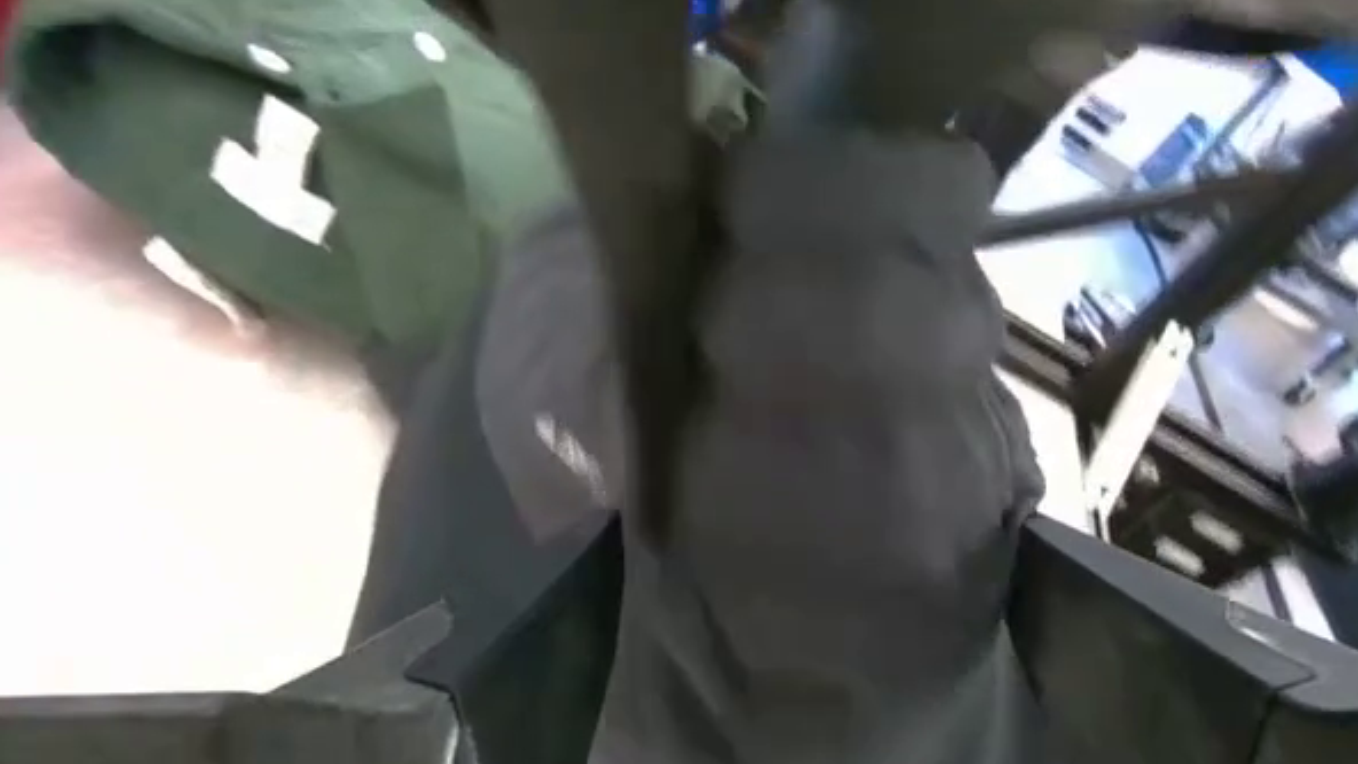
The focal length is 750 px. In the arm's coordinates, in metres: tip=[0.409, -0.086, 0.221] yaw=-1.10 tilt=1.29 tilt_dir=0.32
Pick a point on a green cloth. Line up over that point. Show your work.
Green cloth: at (150, 74)
Where the gripper would land: (809, 545)
Gap right in the picture ≈ -0.221 m
Gap up in the picture ≈ 0.237 m
Picture right, in the arm's axes = (cos(yaw), sin(yaw)) = (cos(-1.10), sin(-1.10)) = (0.454, -0.891)
Picture up, in the arm's axes = (-sin(yaw), cos(yaw)) = (0.891, 0.454)
Move = gap right × picture right + gap up × picture up = -0.221 × (0.454, -0.891) + 0.237 × (0.891, 0.454) = (0.111, 0.305) m
New position = tip + move = (0.409, -0.086) + (0.111, 0.305) = (0.520, 0.219) m
Length of the move = √(0.111² + 0.305²) = 0.325 m
Already lined up (within 0.02 m)? 0.325 ≥ 0.02, so no
